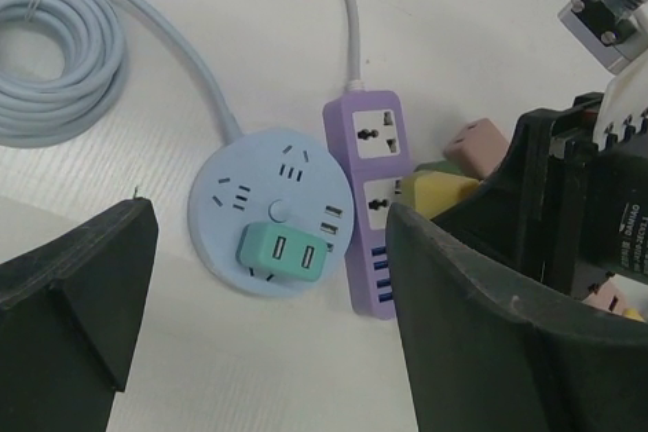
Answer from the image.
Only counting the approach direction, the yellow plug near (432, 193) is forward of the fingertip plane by 0.109 m.
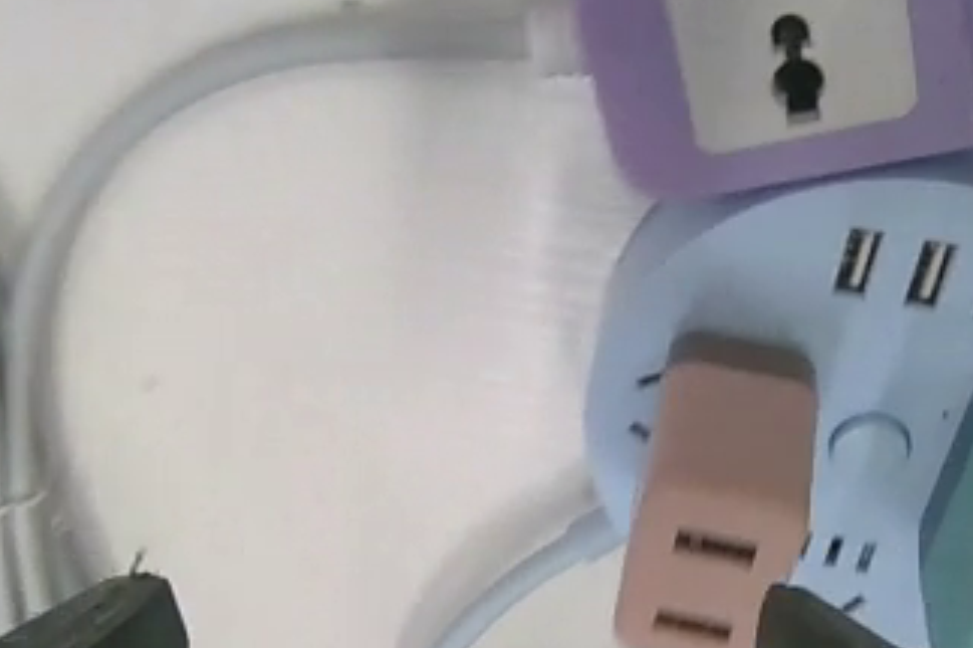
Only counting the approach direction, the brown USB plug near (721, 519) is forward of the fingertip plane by 0.029 m.
